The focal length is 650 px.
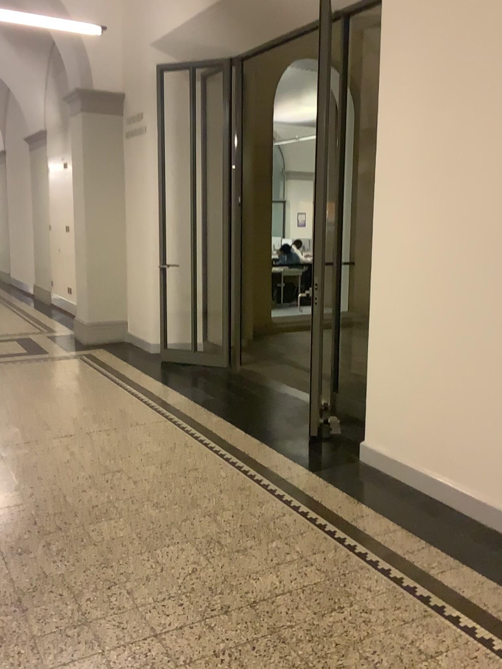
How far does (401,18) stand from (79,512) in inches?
127

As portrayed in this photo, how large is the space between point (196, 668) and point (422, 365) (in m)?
2.10

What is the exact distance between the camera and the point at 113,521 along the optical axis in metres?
3.40

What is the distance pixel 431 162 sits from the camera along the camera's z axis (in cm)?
355

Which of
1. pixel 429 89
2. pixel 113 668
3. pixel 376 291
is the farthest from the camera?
pixel 376 291

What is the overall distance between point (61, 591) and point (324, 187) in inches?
114

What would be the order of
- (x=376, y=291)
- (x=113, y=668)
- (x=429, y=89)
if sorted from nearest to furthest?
(x=113, y=668) < (x=429, y=89) < (x=376, y=291)

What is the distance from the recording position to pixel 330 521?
3.44m

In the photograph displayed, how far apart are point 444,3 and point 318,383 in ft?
8.11

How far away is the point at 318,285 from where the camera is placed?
444 centimetres

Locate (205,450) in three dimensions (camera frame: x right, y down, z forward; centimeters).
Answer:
(-31, 78, 443)

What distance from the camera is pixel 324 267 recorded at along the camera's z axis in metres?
4.43

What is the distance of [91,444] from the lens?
14.7ft

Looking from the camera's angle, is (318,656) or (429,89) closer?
(318,656)

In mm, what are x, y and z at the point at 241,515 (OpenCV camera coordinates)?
(-48, 952, 3495)

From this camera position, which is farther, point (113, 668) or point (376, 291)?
point (376, 291)

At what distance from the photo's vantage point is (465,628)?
99.8 inches

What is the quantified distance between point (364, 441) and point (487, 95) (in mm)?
2239

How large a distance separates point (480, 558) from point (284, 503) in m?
1.07

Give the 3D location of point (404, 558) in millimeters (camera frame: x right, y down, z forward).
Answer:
(708, 1032, 3052)

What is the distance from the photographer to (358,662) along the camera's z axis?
2354 mm

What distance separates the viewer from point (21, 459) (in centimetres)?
421

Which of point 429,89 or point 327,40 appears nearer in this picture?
point 429,89
